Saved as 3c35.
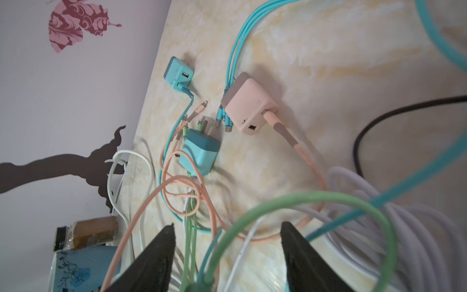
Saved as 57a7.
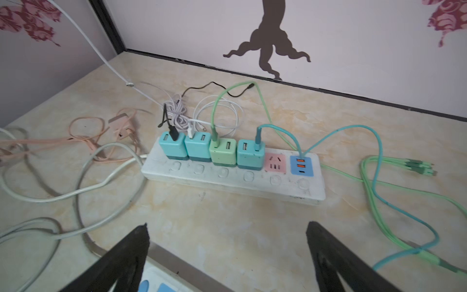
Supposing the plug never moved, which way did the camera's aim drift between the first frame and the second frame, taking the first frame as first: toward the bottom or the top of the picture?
the top
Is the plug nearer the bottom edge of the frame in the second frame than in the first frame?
yes
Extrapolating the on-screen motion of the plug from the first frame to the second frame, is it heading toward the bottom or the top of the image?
the bottom
